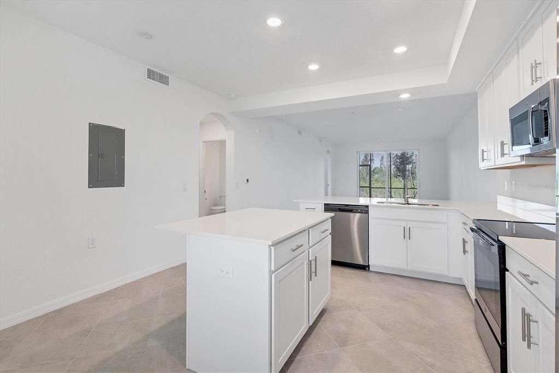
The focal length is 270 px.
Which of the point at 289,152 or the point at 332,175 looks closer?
the point at 289,152

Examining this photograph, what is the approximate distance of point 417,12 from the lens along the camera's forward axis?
7.72 feet

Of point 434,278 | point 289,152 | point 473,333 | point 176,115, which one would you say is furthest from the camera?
point 289,152

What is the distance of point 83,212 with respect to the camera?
110 inches

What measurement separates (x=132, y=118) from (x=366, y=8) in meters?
2.80

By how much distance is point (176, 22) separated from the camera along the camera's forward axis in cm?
251

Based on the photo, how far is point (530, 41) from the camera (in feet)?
5.98

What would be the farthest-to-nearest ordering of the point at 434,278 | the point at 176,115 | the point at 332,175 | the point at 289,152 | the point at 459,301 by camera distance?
the point at 332,175
the point at 289,152
the point at 176,115
the point at 434,278
the point at 459,301

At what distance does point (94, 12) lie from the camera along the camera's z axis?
2361 millimetres

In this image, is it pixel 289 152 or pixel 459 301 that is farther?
pixel 289 152

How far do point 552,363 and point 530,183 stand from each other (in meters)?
2.36

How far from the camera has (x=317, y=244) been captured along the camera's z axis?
2.17 metres

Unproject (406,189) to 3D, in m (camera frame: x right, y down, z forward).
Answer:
(1.68, 0.04, 3.57)

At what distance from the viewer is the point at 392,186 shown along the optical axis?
9867 millimetres

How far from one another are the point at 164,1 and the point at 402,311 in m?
3.38

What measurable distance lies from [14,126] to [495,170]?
214 inches

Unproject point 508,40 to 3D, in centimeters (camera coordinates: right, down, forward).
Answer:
(187, -119, 220)

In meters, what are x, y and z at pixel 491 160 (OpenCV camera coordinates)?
(2.13, -0.26, 2.71)

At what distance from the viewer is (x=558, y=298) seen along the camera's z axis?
53cm

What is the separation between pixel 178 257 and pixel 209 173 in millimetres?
3217

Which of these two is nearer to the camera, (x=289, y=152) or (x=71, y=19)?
(x=71, y=19)

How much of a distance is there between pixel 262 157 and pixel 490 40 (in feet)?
13.5

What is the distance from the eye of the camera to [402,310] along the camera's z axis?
2.49m
